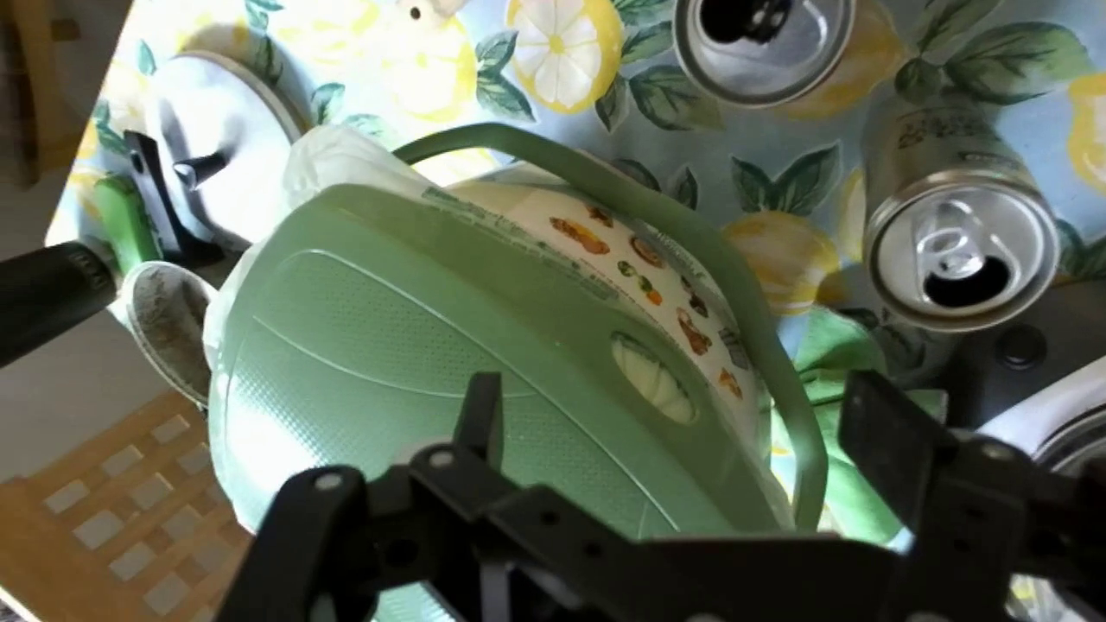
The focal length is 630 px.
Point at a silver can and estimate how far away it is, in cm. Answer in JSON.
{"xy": [962, 240], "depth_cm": 20.2}
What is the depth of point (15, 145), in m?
1.24
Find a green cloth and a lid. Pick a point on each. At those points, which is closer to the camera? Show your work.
Green cloth: at (839, 348), depth ≈ 38.3 cm
Lid: at (754, 63), depth ≈ 20.1 cm
Comparison: 20.1 < 38.3
Closer to the camera: lid
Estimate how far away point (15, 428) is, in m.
1.30
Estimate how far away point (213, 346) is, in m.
0.29
